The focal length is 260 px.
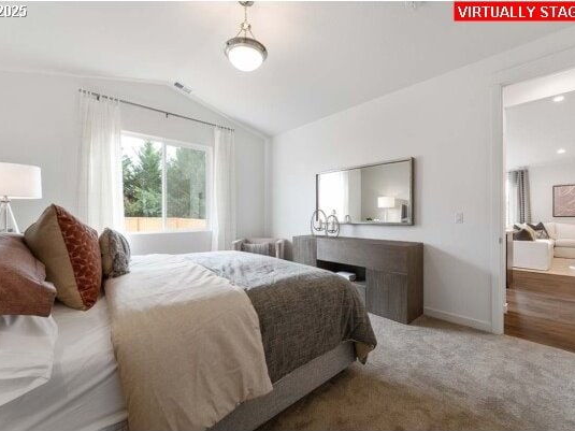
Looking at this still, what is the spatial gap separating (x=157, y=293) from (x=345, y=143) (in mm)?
3034

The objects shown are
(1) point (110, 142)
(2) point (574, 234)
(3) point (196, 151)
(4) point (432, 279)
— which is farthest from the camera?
(2) point (574, 234)

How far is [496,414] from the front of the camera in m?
1.31

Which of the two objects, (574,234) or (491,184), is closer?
(491,184)

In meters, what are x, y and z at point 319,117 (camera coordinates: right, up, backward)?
(0.50, 1.46, -3.84)

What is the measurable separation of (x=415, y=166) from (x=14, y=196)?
12.2ft

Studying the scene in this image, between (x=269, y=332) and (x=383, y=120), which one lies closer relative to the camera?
(x=269, y=332)

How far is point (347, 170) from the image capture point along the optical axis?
347cm

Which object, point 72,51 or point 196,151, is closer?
point 72,51

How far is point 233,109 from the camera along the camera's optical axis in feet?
13.3

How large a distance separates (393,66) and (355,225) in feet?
6.13

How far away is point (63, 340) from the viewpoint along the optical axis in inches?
36.4

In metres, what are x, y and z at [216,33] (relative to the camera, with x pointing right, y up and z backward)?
(-0.70, 1.81, -2.61)

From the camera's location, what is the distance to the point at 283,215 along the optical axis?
4.59 metres

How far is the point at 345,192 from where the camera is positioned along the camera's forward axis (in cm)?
351

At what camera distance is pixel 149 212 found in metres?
3.73

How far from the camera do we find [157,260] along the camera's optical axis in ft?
6.82

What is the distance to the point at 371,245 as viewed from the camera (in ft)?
8.94

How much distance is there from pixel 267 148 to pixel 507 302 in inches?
168

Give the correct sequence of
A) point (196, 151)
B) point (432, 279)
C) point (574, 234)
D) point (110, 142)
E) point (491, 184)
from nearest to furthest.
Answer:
point (491, 184), point (432, 279), point (110, 142), point (196, 151), point (574, 234)

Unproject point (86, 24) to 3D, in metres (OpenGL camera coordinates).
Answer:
(-1.80, 1.72, -2.42)

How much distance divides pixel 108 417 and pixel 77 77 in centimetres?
378

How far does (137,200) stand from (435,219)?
374 cm
